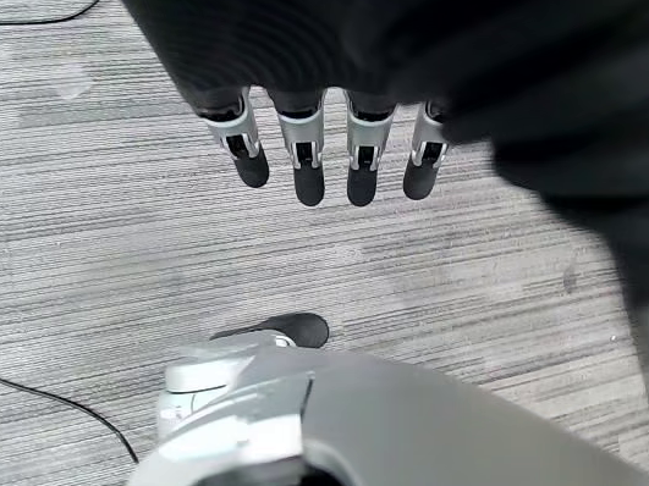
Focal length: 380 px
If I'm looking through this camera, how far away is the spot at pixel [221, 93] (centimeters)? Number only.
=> 8.5
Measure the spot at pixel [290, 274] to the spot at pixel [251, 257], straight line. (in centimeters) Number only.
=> 6.8
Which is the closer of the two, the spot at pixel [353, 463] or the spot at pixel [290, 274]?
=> spot at pixel [353, 463]
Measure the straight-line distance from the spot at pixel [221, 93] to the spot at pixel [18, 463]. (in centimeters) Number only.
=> 69.4
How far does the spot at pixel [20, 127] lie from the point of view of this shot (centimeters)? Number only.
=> 60.5
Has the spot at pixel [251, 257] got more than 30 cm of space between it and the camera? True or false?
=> True.
